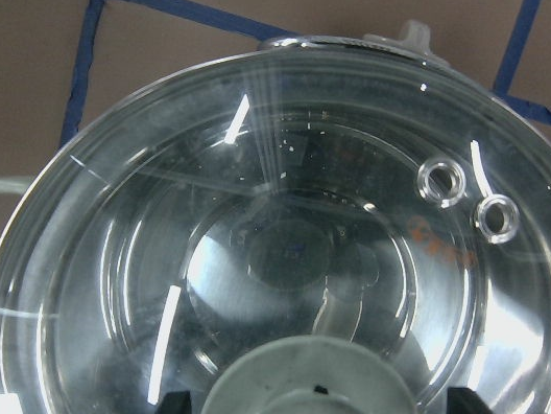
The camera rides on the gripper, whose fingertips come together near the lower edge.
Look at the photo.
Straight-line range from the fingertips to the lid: 0.131 metres.
